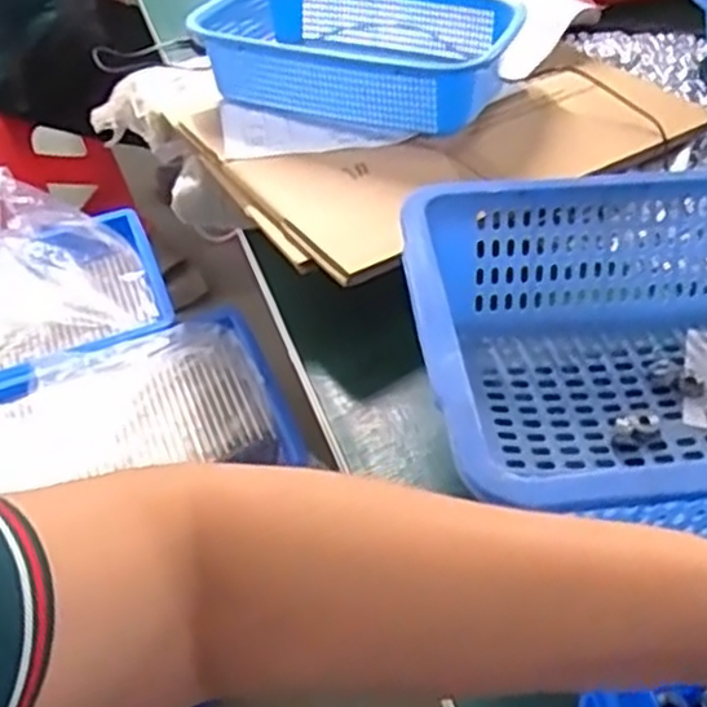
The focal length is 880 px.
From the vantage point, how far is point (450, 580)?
31.9cm

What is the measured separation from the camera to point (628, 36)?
977mm

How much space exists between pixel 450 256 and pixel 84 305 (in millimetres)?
740

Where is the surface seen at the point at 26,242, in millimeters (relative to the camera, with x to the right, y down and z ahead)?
(-443, -154, 1225)

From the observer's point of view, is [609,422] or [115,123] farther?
[115,123]

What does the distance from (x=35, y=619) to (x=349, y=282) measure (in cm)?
38.9

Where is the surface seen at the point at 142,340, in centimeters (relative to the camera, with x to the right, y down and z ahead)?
(-27.3, -1.9, 117.6)

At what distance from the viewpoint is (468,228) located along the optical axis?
0.61 meters

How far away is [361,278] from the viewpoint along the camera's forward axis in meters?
0.64

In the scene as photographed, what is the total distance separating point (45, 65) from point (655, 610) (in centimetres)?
150.3

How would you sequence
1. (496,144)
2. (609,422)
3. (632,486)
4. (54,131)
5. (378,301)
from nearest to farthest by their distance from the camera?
(632,486) → (609,422) → (378,301) → (496,144) → (54,131)

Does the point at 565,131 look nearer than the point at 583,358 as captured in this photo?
No

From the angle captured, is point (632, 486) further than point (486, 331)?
No

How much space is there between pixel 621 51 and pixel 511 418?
1.802 ft

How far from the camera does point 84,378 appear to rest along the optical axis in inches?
45.69

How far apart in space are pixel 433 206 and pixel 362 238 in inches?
4.41

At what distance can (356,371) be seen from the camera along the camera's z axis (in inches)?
26.27

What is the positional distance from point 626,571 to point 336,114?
0.57 m

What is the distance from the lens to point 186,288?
1.85 m

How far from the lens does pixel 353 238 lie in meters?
0.70

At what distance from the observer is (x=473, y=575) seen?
318 mm

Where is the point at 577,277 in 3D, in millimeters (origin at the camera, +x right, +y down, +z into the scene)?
(164, -56, 631)

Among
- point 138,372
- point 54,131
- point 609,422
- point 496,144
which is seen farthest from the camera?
point 54,131
